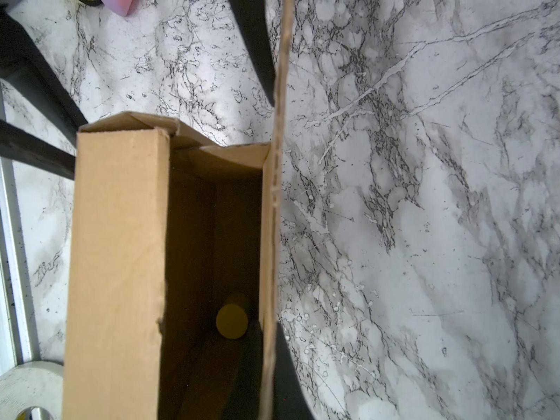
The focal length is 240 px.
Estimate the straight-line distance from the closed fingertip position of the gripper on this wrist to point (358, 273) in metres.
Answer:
0.184

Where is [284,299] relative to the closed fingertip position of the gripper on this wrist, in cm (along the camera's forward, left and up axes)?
(15.7, -1.0, -4.1)

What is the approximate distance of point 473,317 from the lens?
26.3 cm

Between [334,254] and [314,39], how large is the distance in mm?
219

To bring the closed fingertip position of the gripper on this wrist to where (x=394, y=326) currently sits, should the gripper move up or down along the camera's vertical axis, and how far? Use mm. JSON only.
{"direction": "down", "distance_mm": 67}

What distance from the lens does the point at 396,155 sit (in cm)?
25.8

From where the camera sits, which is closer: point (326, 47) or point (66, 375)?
point (66, 375)

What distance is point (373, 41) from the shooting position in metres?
0.257

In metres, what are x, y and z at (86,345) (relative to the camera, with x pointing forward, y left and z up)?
(0.090, 0.076, -0.050)

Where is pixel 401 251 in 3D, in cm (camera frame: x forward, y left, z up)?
(25.9, -12.9, -4.1)

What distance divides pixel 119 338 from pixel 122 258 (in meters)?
0.029

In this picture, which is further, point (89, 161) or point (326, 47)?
point (326, 47)

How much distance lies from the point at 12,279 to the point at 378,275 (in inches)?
15.31

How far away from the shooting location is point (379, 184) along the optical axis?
25.8 centimetres

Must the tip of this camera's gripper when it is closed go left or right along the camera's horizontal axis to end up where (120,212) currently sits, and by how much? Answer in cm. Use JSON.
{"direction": "left", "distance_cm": 5.7}

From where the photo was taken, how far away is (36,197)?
0.239 metres

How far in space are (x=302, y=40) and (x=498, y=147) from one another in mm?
238

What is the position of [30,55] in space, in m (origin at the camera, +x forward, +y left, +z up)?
(0.099, 0.115, 0.067)

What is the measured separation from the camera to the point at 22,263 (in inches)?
9.48

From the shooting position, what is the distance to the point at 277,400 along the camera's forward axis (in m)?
0.063

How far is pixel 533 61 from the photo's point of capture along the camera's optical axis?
26.5 cm

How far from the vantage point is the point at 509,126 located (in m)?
0.264

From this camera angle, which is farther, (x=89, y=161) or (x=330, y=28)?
(x=330, y=28)

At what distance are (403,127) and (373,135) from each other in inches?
1.30

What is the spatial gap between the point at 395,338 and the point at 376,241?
0.318ft
